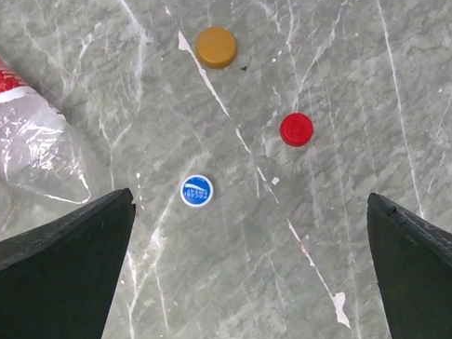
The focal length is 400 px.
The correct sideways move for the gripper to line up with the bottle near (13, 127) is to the left.
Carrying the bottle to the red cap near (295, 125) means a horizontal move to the right in the frame.
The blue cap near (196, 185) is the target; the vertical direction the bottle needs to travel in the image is down.
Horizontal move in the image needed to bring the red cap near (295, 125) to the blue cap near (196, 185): left.
